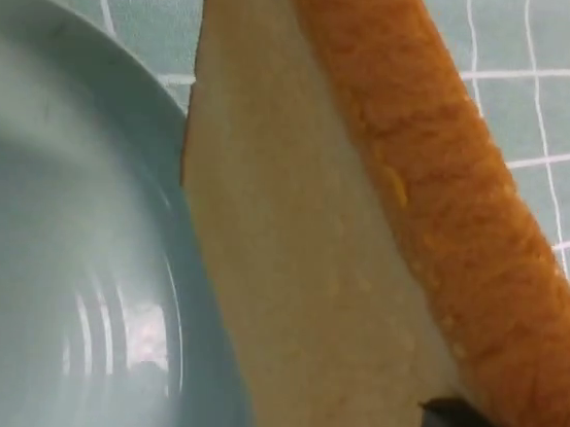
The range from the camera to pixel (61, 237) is 24.1 cm.
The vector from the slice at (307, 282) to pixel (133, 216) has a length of 10.9 cm.
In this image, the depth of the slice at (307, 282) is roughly 15.5 cm.
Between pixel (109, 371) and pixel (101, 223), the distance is 4.0 cm.
